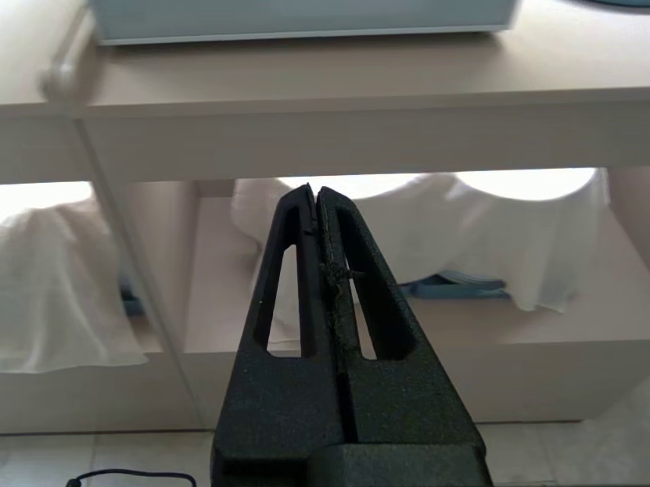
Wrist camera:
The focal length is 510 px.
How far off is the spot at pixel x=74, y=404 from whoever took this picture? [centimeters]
The camera is 96.3 centimeters from the spot at pixel x=74, y=404.
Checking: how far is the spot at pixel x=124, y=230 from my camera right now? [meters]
The depth is 0.568 meters.
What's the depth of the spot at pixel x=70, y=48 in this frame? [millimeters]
The camera is 420 millimeters from the spot at pixel x=70, y=48.
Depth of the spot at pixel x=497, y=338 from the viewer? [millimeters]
It's 869 millimeters away.
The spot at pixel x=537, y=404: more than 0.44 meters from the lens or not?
yes
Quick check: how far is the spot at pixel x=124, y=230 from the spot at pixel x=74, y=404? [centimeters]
Best guess: 58.1 centimeters.
